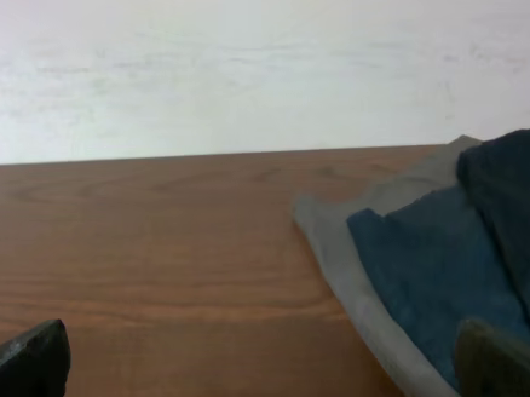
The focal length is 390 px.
From fingertips to the navy cloth near (x=426, y=249), what's the distance? Answer: 0.283 m
